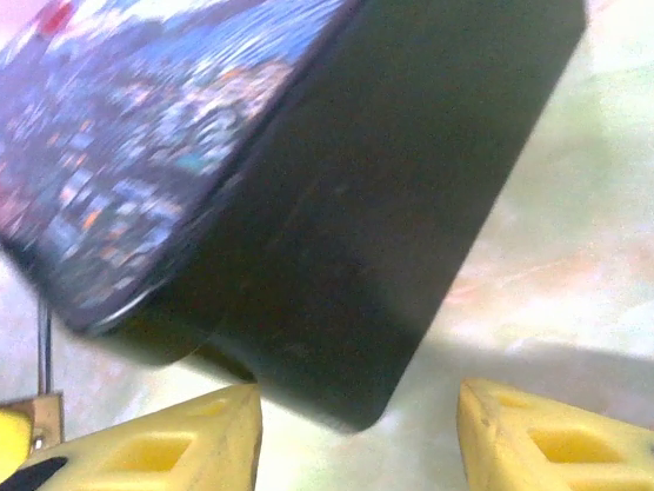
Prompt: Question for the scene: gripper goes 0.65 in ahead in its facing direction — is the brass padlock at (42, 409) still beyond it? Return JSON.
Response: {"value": true}

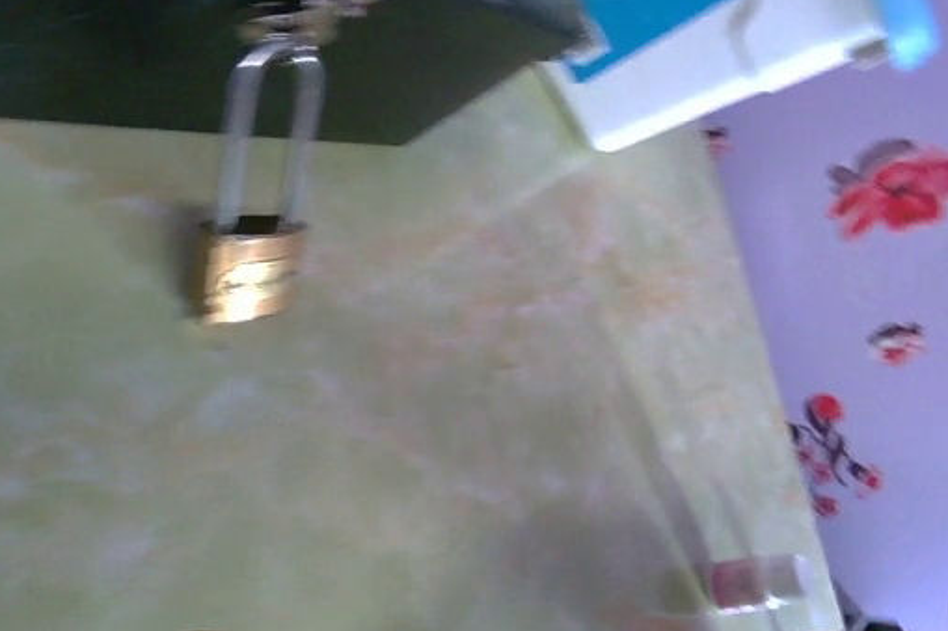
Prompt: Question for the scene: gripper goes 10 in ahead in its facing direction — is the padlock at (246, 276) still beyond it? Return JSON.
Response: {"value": false}

